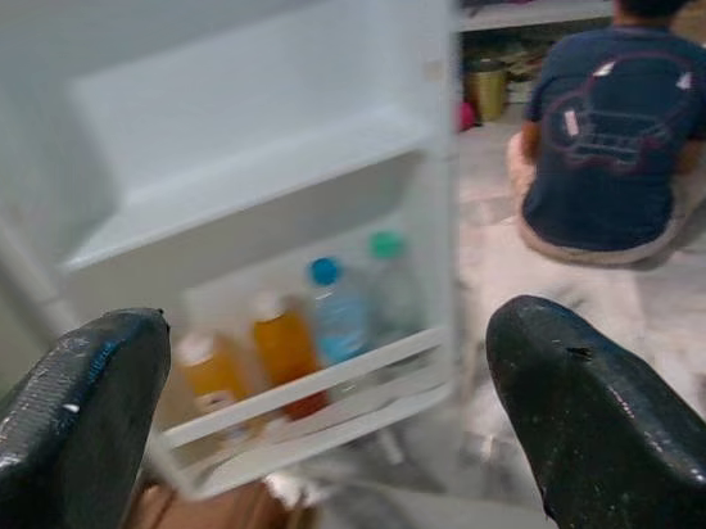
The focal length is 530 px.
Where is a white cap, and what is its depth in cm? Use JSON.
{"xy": [197, 347], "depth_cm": 52.9}
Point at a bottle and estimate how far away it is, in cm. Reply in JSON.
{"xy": [285, 349], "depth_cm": 54.2}
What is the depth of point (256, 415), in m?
0.545
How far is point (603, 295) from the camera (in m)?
1.105
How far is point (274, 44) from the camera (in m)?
0.404
